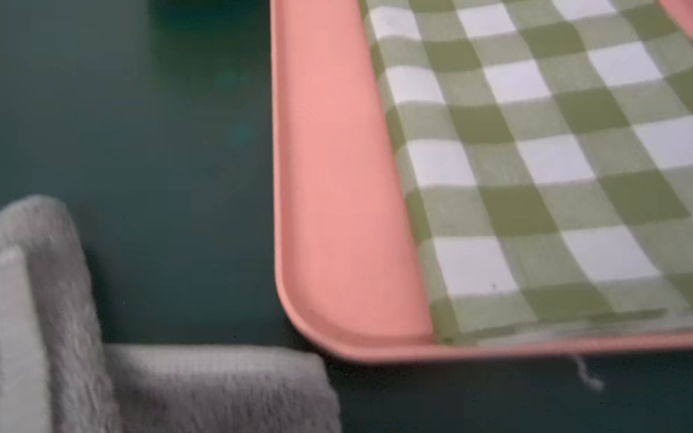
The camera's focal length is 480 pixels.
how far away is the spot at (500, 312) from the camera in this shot 18.7 centimeters
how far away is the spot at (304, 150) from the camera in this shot 24.2 centimeters
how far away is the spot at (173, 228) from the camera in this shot 21.2 centimeters
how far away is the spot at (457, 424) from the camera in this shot 17.3 centimeters
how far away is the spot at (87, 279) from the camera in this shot 15.9 centimeters
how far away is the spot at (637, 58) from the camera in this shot 28.8 centimeters
